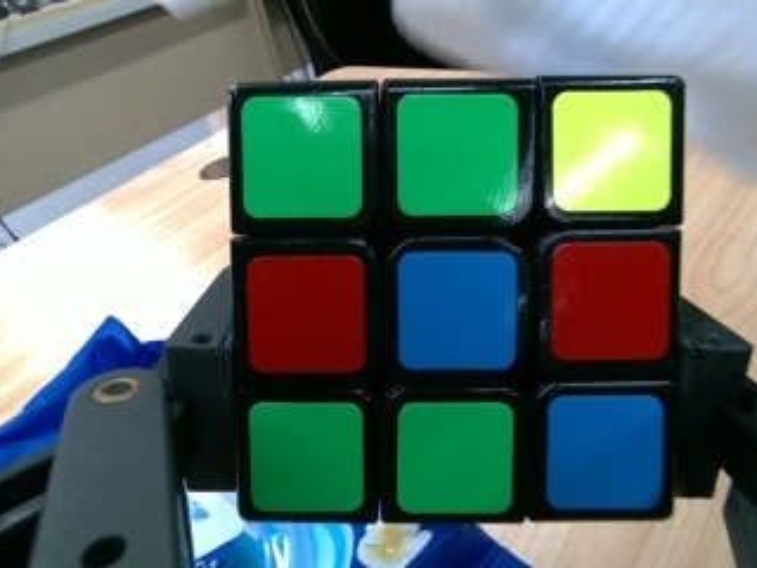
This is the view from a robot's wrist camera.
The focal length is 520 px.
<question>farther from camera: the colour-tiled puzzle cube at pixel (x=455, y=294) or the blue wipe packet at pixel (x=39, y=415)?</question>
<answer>blue wipe packet</answer>
